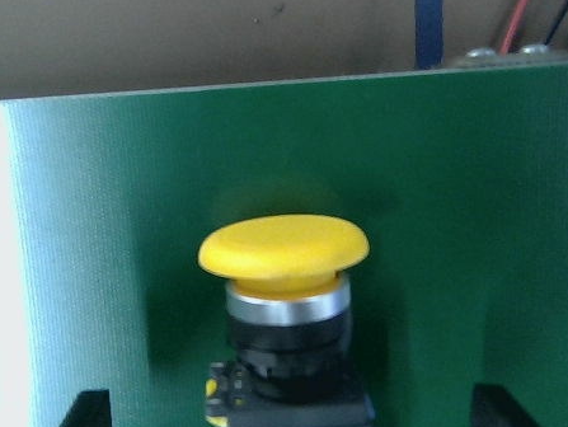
The real-world distance between the spot at pixel (x=112, y=34) and the spot at pixel (x=150, y=346) is approximately 11.9 centimeters.
Between the spot at pixel (x=150, y=346) and the spot at pixel (x=526, y=8), the greater distance from the camera belongs to the spot at pixel (x=526, y=8).
The spot at pixel (x=104, y=383) sits 16.4 centimeters from the camera.
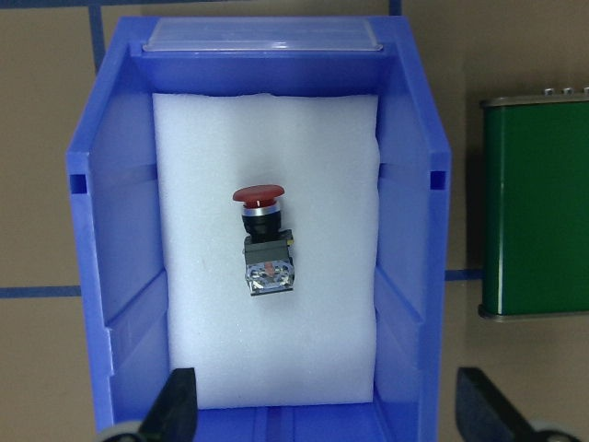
The real-world distance between the spot at pixel (x=12, y=334) and the spot at pixel (x=569, y=42) is approximately 54.1 centimeters.
The spot at pixel (x=107, y=259) sits 24.4 centimeters from the camera.
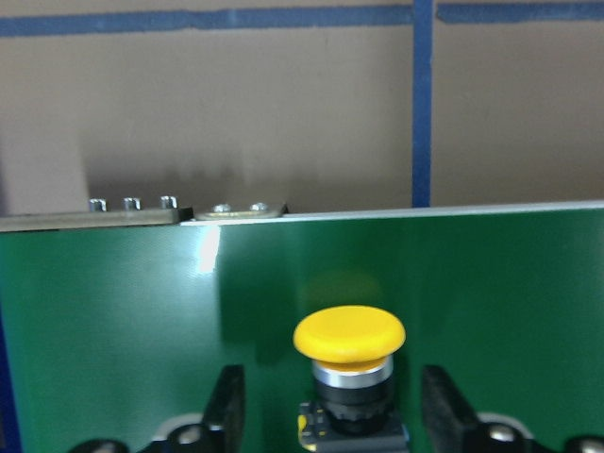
The real-world distance between the spot at pixel (x=99, y=267) and the spot at pixel (x=340, y=218) is approximately 9.7 centimeters.
The spot at pixel (x=99, y=267) sits 17.3 centimeters from the camera.
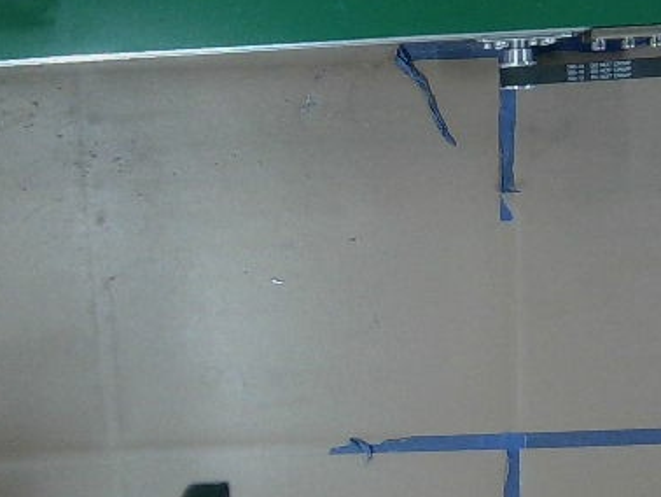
The real-world distance between the spot at pixel (x=72, y=242) and the spot at pixel (x=656, y=91) is approximately 35.8 centimeters.
The spot at pixel (x=656, y=91) sits 45.5 centimeters from the camera.
